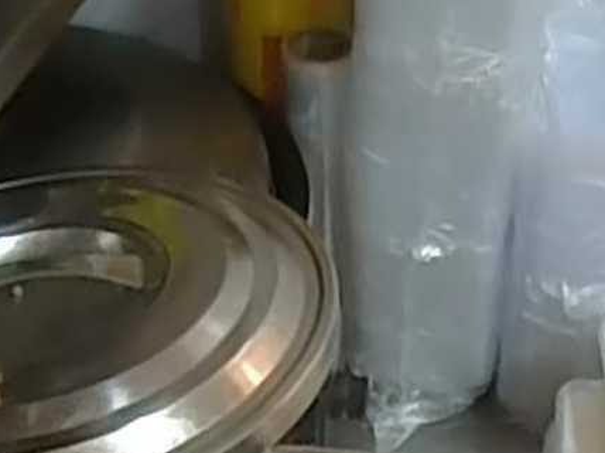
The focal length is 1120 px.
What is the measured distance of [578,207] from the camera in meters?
0.742

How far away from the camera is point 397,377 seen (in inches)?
34.49

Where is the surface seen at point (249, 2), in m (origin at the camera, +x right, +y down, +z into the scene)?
(-0.037, -0.160, 0.798)

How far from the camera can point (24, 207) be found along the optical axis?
0.640 metres

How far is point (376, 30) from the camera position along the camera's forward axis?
677 mm

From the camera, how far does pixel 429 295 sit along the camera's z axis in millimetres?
814

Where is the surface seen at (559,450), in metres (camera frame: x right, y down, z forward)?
(0.168, 0.147, 0.727)

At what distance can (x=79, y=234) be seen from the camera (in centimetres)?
54.2

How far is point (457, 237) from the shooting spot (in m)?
0.774

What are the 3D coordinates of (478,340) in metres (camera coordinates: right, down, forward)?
(0.135, 0.087, 0.850)

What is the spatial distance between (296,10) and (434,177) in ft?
0.546

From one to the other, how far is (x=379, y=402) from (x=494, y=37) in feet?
1.107

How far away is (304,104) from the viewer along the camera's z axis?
79.5 centimetres

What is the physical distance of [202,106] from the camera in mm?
773

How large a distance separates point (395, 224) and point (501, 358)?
0.163m
